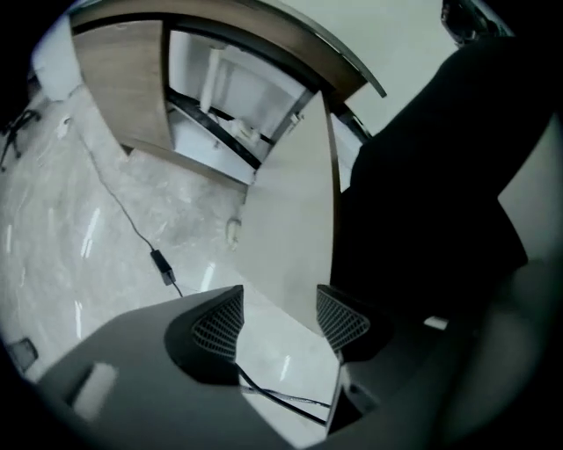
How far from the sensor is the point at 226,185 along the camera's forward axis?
22.51 inches

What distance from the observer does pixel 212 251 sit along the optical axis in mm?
611

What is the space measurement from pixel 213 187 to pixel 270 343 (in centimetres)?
95.3

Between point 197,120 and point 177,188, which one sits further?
point 177,188

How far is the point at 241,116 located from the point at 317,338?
1595mm

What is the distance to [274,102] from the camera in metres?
0.58

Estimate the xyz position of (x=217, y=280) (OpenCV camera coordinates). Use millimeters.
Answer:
(-304, 286, 590)

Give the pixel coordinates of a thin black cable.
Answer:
(137, 232)

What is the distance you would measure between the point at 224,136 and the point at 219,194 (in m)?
0.32

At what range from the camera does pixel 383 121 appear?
0.58 meters

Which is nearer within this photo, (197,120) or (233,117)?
(197,120)

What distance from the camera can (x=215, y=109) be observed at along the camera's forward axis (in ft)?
2.01

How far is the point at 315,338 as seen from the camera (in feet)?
2.50

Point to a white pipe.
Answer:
[213, 83]

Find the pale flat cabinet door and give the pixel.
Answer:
[294,220]

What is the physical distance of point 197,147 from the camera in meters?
0.46

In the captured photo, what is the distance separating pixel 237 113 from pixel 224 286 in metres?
0.99

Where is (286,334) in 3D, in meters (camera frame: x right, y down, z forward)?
(0.041, 0.690, 0.678)

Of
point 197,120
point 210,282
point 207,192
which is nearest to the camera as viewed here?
point 197,120

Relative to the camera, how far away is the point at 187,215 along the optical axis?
58.7 centimetres
